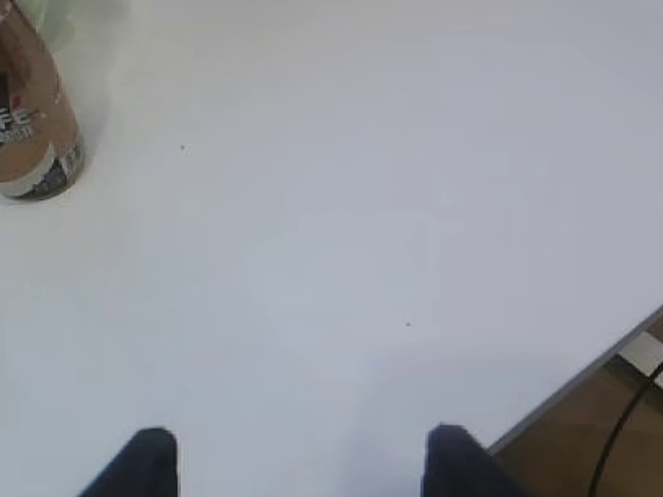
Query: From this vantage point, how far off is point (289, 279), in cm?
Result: approx. 41.1 cm
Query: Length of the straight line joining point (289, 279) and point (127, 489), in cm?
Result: approx. 31.6 cm
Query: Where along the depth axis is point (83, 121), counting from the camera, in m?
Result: approx. 0.492 m
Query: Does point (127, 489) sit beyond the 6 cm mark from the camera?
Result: yes
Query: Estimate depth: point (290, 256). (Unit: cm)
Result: approx. 42.1 cm
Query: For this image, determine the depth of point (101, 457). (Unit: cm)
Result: approx. 35.0 cm
